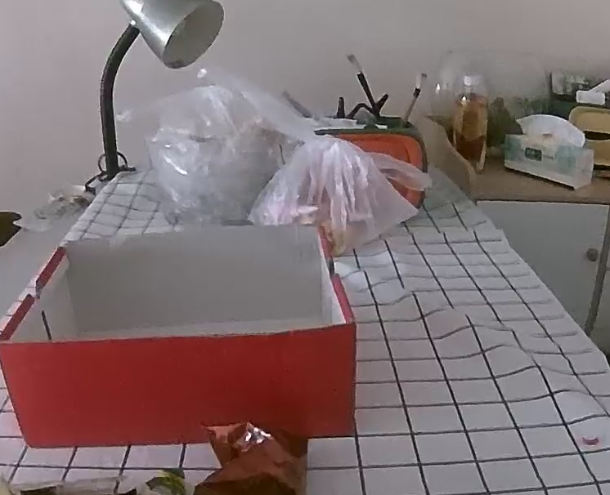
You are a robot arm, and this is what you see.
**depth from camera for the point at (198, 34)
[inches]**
About 38.8 inches.

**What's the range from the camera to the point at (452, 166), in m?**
About 1.108 metres.

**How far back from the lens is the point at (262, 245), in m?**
About 0.635 metres.

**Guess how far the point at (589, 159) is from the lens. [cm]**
About 108.6 centimetres.

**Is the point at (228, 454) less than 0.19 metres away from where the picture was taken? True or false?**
False.

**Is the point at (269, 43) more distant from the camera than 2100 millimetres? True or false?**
False.

